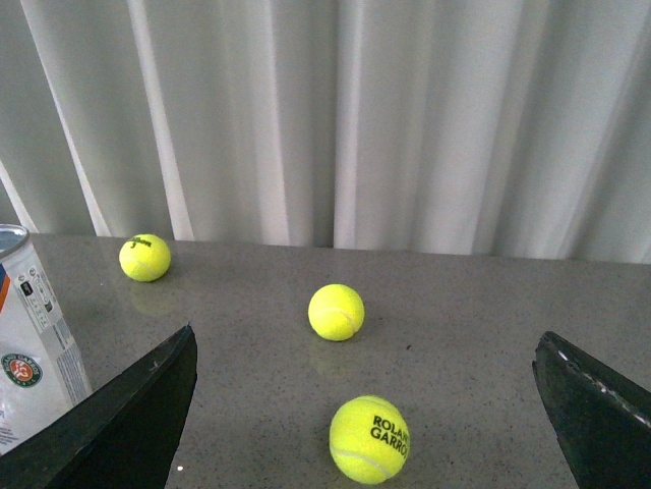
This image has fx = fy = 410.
How much farther forward along the gripper's pointing direction is the can than the fingertips, in centimetres? Leave out the unit.
Answer:
12.5
What would it take, sideways and vertically, for the arm to point at the can, in centimetres? Leave out the unit. Use signs: + is left and up.
Answer:
21.1, -15.6
